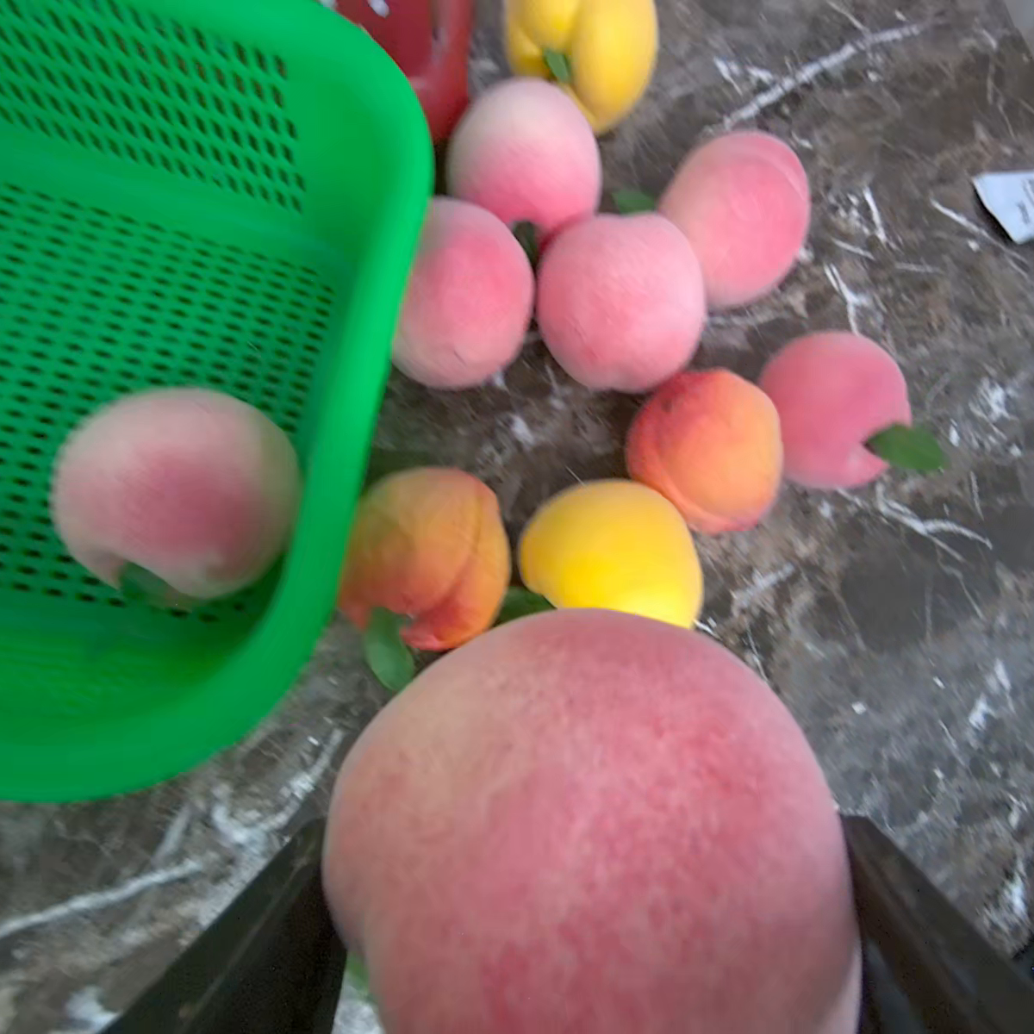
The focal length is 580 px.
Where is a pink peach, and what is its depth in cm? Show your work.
Location: (836, 385)
Edges: (817, 333), (861, 484)
Size in pixels = sqrt((861 - 817)^2 + (484 - 333)^2) = 157 px
True size ≈ 7.6 cm
Depth = focal length * true size / size in pixels = 580 * 7.6 / 157 = 28.1 cm
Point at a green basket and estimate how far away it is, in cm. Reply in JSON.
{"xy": [89, 199], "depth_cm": 27.4}
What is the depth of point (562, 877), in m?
0.071
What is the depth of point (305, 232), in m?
0.291
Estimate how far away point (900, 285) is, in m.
0.394
